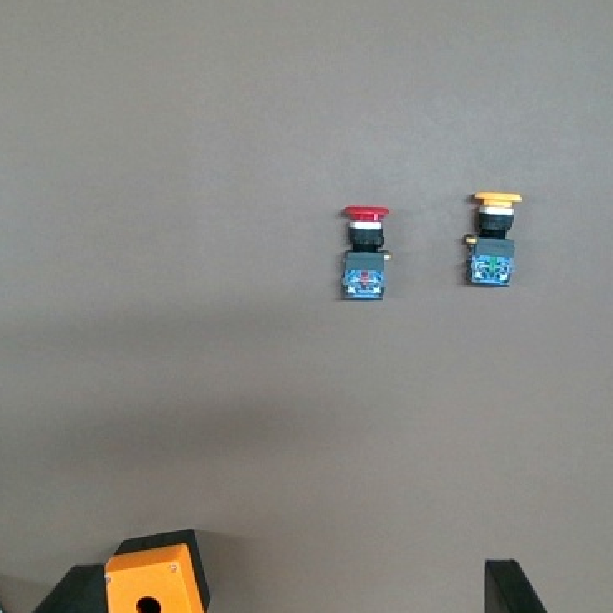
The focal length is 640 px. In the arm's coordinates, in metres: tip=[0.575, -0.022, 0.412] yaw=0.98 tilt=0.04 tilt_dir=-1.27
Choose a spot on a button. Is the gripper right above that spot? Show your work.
Button: pixel (363, 252)
Going straight down, the gripper lands at: (332, 340)
Gap right in the image ≈ 0.028 m
Gap up in the image ≈ 0.078 m
Image right, in the arm's axes = (cos(yaw), sin(yaw)) = (cos(0.98), sin(0.98)) = (0.557, 0.830)
Image up, in the arm's axes = (-sin(yaw), cos(yaw)) = (-0.830, 0.557)
Move = gap right × image right + gap up × image up = 0.028 × (0.557, 0.830) + 0.078 × (-0.830, 0.557) = (-0.049, 0.067) m
Target = tip + move = (0.575, -0.022) + (-0.049, 0.067) = (0.526, 0.045) m
Distance to move = √((-0.049)² + 0.067²) = 0.083 m
Lined up (within 0.02 m)? 0.083 ≥ 0.02, so no
